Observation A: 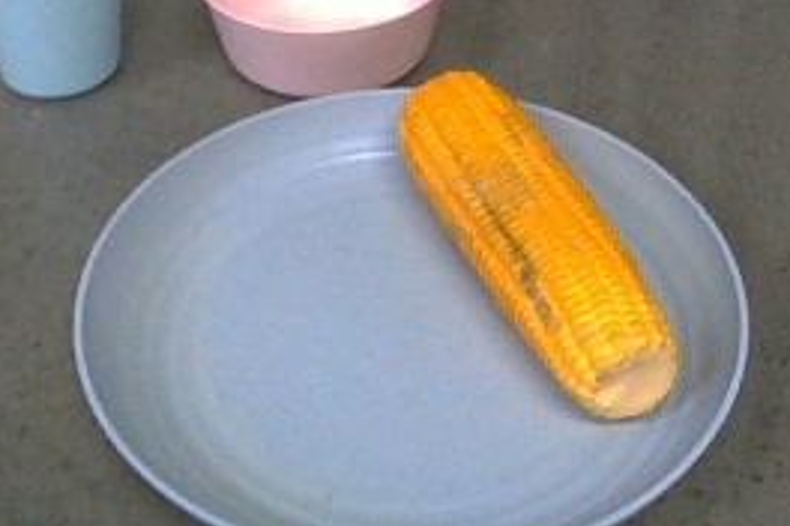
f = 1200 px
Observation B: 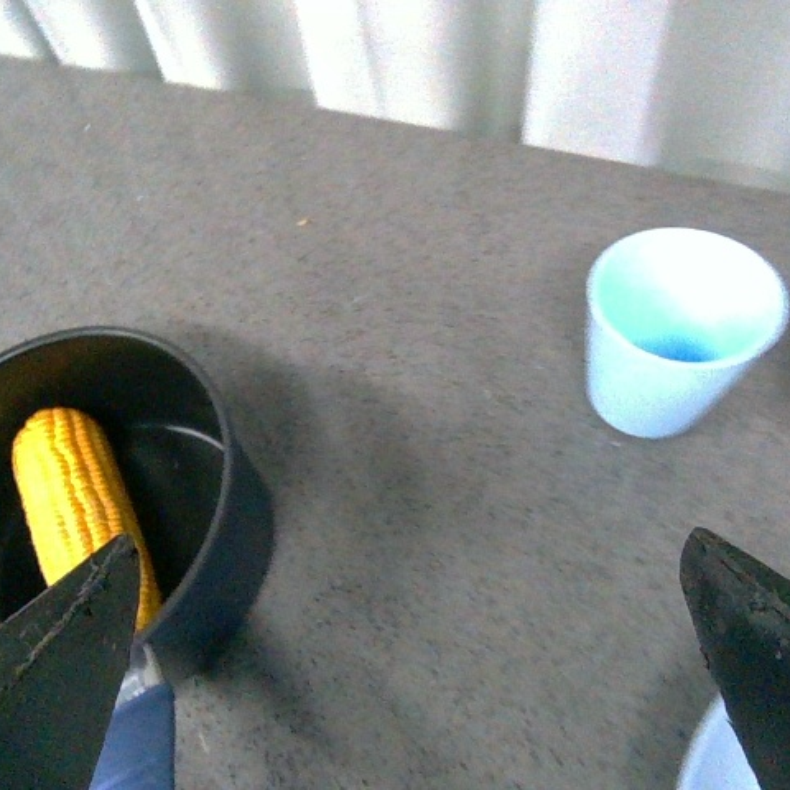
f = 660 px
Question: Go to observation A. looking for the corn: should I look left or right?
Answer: right

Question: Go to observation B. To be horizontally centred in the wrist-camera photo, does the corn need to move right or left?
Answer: right

